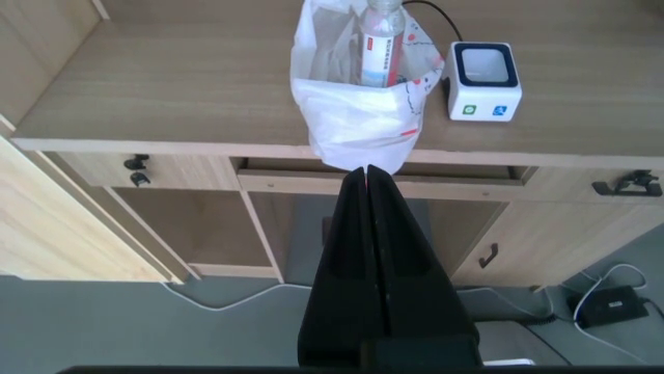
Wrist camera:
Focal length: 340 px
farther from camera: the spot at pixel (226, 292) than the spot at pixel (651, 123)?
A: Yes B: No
A

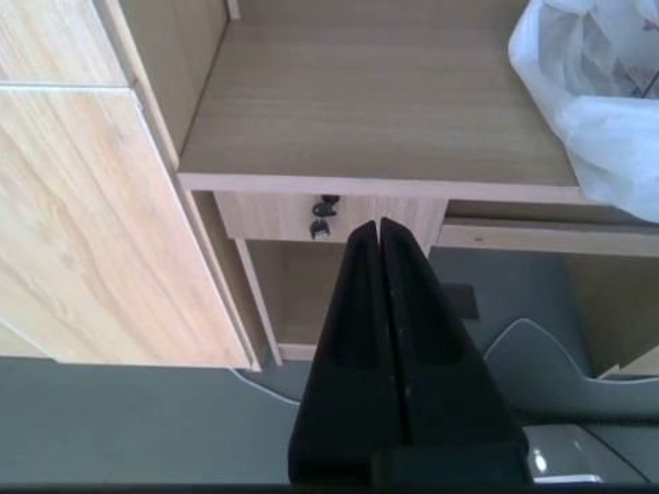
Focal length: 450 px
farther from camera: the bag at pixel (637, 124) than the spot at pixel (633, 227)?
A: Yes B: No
B

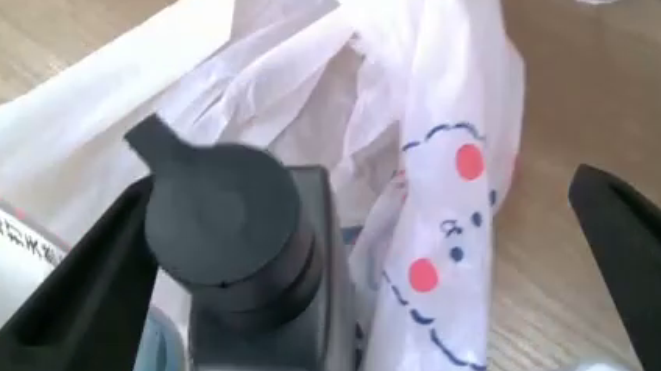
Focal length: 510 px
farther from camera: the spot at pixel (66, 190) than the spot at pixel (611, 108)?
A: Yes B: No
A

